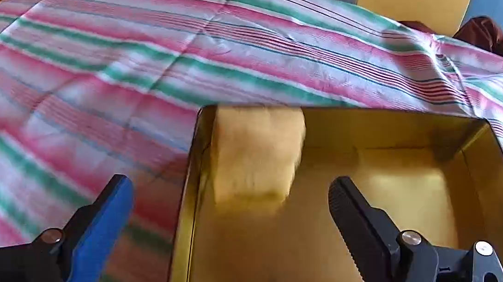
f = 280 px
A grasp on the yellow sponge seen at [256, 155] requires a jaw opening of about 6 centimetres.
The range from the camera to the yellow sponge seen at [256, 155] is 17 centimetres.
